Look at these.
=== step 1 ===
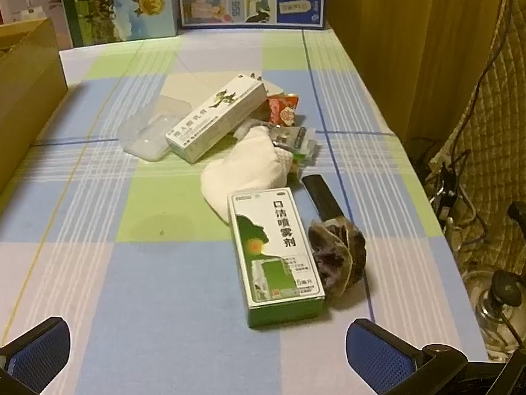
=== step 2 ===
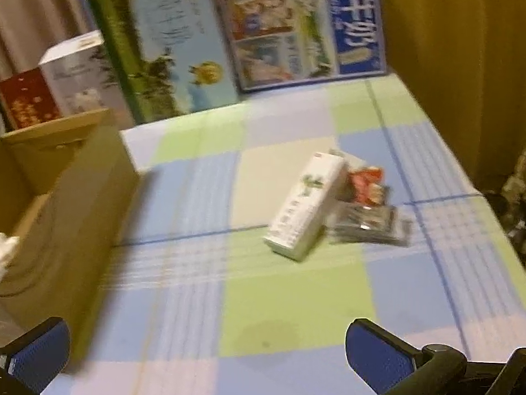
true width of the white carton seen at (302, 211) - 4.5 cm
